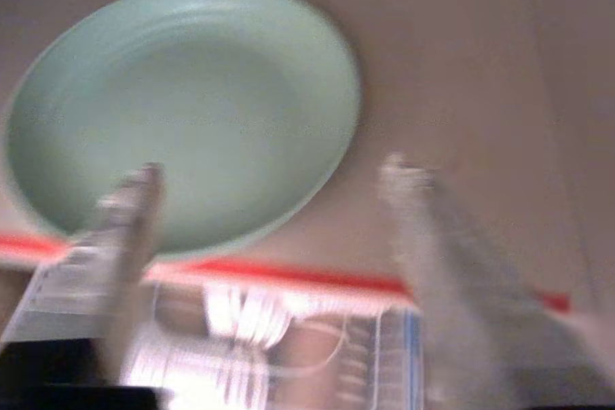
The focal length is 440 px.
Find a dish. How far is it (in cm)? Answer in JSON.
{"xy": [185, 108], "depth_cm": 28.5}
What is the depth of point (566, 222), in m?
0.21
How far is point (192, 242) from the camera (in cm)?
23.6
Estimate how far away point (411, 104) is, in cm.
25.8
